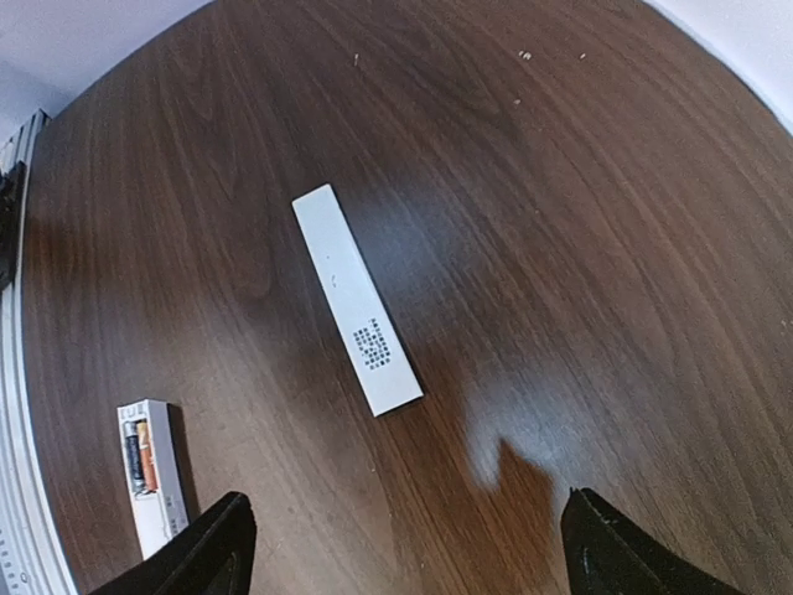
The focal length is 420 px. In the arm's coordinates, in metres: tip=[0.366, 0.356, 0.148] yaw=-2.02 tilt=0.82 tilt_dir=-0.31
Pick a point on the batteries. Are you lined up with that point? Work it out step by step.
Batteries: at (139, 459)
Going straight down, the gripper lands at: (444, 488)
Offset right in the picture ~ -0.184 m
Offset up in the picture ~ 0.004 m
Picture right, in the arm's axes = (cos(yaw), sin(yaw)) = (cos(-2.02), sin(-2.02)) = (-0.434, -0.901)
Picture up, in the arm's axes = (-sin(yaw), cos(yaw)) = (0.901, -0.434)
Move = offset right * picture right + offset up * picture up = -0.184 * (-0.434, -0.901) + 0.004 * (0.901, -0.434) = (0.083, 0.164) m
Goal = tip + move = (0.366, 0.356) + (0.083, 0.164) = (0.449, 0.520) m
Distance to move = sqrt(0.083**2 + 0.164**2) = 0.184 m
Lined up (within 0.02 m)? 0.184 >= 0.02, so no
